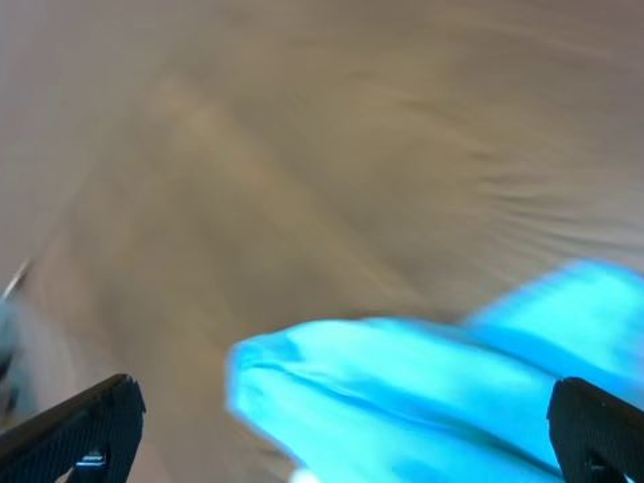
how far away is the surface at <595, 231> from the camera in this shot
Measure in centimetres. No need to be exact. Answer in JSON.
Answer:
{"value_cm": 26}
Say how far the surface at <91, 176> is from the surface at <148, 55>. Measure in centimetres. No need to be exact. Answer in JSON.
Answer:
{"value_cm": 19}
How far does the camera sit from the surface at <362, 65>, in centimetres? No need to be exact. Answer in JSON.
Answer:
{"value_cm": 41}
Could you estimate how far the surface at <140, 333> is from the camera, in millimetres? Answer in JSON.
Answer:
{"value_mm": 478}
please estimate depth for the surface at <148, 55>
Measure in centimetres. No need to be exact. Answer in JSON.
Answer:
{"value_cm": 60}
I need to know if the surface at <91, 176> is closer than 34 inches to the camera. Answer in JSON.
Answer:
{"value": true}
